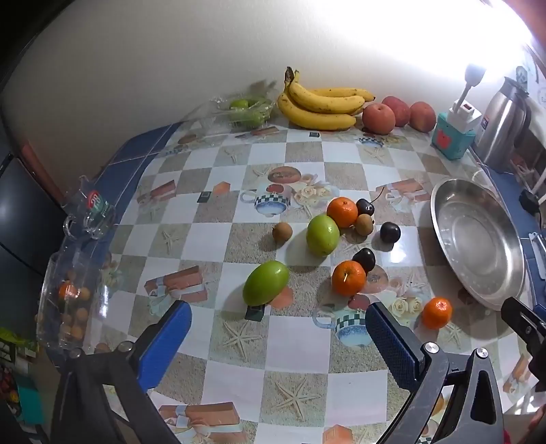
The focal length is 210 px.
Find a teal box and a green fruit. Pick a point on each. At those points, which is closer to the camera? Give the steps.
Teal box: at (442, 134), depth ≈ 30.5 cm
Green fruit: at (268, 279), depth ≈ 21.1 cm
Comparison: 21.1 < 30.5
Closer: green fruit
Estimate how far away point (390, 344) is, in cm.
7.6
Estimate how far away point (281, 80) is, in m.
0.417
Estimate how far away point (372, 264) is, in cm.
22.2
